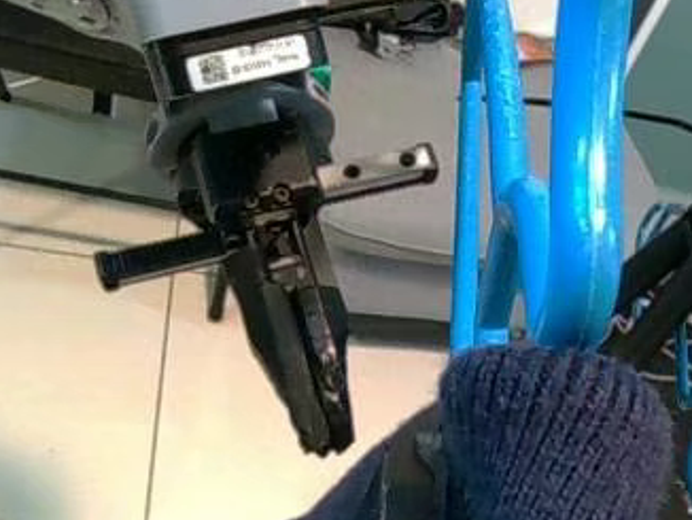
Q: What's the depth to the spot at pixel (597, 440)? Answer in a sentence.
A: In this image, the depth of the spot at pixel (597, 440) is roughly 0.066 m.
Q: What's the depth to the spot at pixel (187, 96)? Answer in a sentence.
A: In this image, the depth of the spot at pixel (187, 96) is roughly 0.286 m.
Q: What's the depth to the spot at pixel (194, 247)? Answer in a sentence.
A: In this image, the depth of the spot at pixel (194, 247) is roughly 0.307 m.
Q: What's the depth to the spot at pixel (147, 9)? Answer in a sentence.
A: In this image, the depth of the spot at pixel (147, 9) is roughly 0.281 m.
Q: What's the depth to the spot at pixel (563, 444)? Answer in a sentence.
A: In this image, the depth of the spot at pixel (563, 444) is roughly 0.065 m.
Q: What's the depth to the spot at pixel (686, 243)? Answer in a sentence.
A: In this image, the depth of the spot at pixel (686, 243) is roughly 0.403 m.
